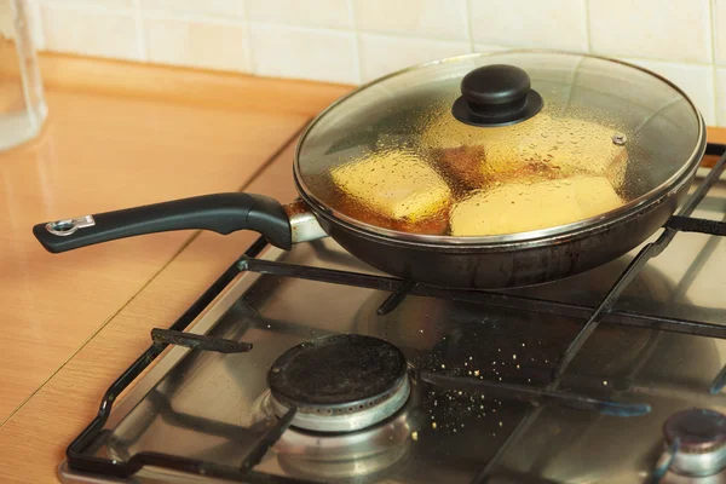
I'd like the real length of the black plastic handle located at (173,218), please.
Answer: 17.2 cm
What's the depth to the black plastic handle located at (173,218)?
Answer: 108.9 cm
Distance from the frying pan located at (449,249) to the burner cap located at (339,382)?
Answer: 11.1 cm
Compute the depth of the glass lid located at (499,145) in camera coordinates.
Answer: 109.5 cm
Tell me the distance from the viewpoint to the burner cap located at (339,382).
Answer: 101.5 cm
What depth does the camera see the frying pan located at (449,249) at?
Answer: 103.0 cm
